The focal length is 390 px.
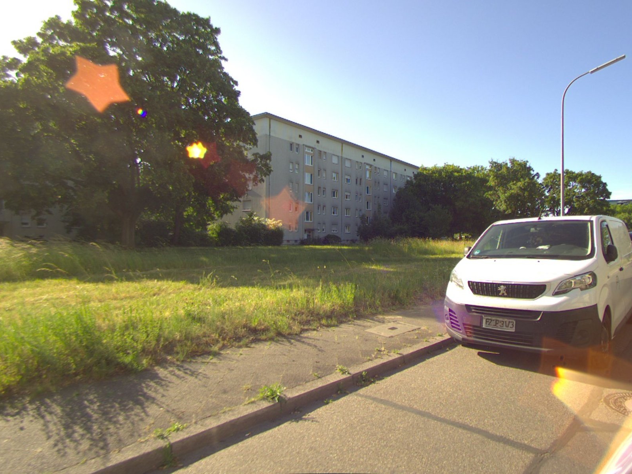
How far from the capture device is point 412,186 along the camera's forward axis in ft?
212

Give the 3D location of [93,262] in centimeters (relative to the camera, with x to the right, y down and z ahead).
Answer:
(-648, 73, 1175)

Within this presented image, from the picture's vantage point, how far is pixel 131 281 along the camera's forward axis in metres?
9.78

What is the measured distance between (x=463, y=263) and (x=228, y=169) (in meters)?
28.2

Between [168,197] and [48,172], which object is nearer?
[48,172]

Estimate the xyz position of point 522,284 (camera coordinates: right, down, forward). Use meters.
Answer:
(2.45, 0.55, 4.53)

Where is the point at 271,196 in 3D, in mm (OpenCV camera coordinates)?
(-5708, -5056, 51011)

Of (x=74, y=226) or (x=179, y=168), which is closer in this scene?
(x=179, y=168)

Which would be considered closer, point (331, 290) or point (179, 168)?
point (331, 290)

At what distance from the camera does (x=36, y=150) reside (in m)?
18.4

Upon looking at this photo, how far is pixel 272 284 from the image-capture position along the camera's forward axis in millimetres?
9229

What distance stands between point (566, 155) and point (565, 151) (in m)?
0.22

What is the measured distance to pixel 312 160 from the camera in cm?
5764

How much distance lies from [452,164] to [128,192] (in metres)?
52.2

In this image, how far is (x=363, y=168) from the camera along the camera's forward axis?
6848 centimetres

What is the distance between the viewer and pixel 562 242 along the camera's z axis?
6.22 meters

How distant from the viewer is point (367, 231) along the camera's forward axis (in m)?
51.2

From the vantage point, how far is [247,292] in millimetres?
8154

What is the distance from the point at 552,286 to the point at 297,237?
50841 millimetres

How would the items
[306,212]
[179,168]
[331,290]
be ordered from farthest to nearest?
1. [306,212]
2. [179,168]
3. [331,290]

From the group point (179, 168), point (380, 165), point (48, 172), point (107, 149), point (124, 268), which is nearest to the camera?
point (124, 268)

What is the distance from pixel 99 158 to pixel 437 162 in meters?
56.0

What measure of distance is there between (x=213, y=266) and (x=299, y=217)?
41320mm
